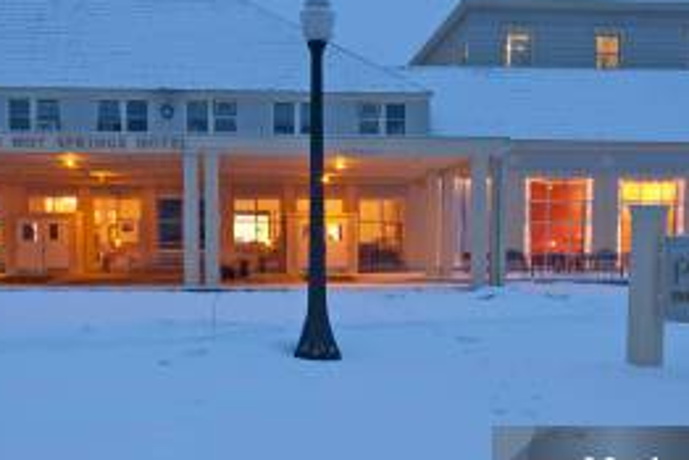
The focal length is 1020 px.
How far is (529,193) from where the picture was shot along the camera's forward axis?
34.2 meters

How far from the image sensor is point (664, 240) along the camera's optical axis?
12.0m

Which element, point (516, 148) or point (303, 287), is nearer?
point (303, 287)

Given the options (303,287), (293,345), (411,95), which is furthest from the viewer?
(411,95)

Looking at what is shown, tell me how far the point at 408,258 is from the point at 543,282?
19.9 ft

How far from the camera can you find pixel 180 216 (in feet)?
109

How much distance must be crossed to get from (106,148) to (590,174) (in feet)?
54.2

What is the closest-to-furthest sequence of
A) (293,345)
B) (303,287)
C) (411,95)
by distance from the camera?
(293,345), (303,287), (411,95)

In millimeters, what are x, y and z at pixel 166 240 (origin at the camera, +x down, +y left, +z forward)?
(363, 5798, 33506)

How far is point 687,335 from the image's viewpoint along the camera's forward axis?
1563 cm

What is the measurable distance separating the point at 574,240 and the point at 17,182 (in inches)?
719

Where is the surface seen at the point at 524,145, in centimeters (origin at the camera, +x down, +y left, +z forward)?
(-270, -585, 3351)

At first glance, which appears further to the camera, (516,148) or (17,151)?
(516,148)

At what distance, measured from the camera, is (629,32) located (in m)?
40.6

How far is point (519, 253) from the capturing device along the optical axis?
109ft

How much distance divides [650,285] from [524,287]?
13.6 m

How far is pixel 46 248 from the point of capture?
108 feet

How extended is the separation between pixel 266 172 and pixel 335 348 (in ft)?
62.4

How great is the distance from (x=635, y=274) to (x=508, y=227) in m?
22.2

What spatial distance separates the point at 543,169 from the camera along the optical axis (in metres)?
34.0

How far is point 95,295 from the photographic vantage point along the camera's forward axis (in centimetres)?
2123

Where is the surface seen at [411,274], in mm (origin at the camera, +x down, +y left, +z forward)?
(1420, -2115, 32129)
